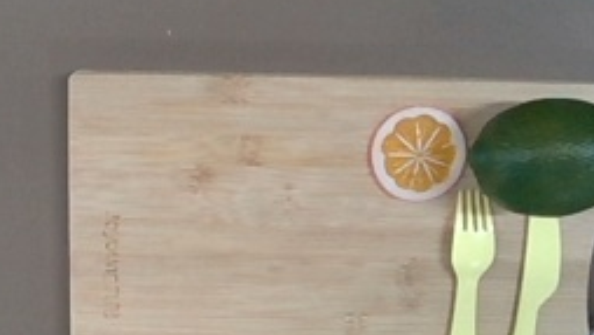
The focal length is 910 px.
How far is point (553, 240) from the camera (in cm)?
55.3
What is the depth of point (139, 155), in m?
0.55
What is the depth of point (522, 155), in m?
0.49
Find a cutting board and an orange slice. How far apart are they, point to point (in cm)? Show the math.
Cutting board: pixel (263, 298), depth ≈ 56.9 cm
Orange slice: pixel (419, 148), depth ≈ 54.1 cm
Difference across the image ≈ 13.0 cm
Depth difference = 56.9 − 54.1 = 2.8 cm
Distance = √(difference across the image² + depth difference²) = √(13.0² + 2.8²) = 13.3 cm
